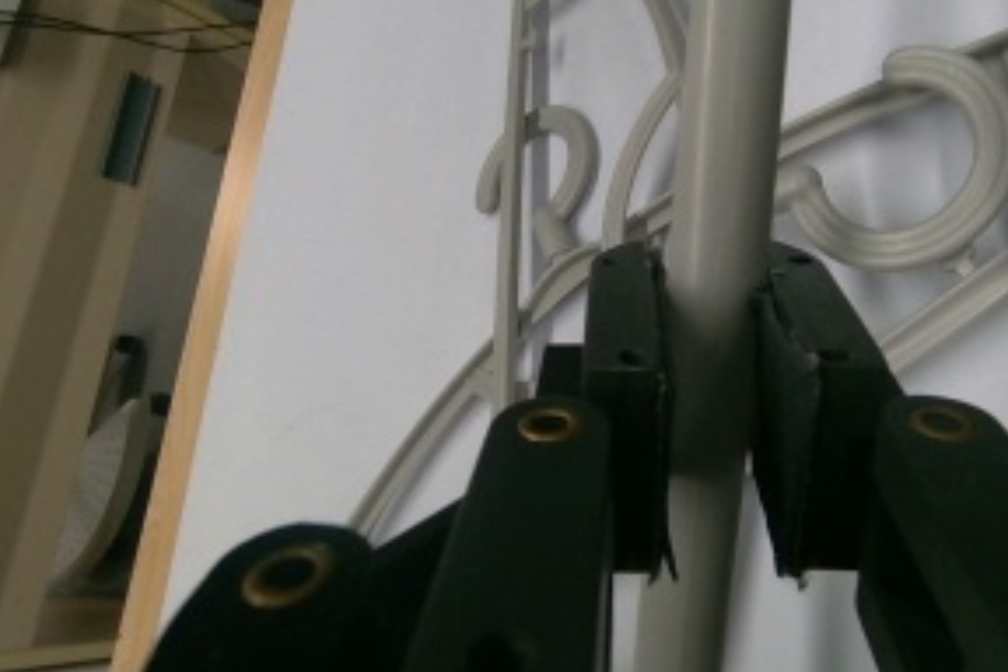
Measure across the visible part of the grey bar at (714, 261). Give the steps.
Actual size ≈ 1.2 cm
Opposite edges: (666, 256), (763, 267)
Apparent size = √((763 - 666)² + (267 - 256)²) = 98 px
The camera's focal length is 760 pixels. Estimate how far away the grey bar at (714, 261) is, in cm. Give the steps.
Distance from the camera = focal length · actual size / apparent size = 760 · 1.2 / 98 = 9.3 cm
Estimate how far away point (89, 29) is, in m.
1.347
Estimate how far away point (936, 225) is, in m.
0.199
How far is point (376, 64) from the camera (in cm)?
43.5
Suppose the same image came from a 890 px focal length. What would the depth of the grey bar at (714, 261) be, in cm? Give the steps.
Distance from the camera = focal length · actual size / apparent size = 890 · 1.2 / 98 = 10.9 cm
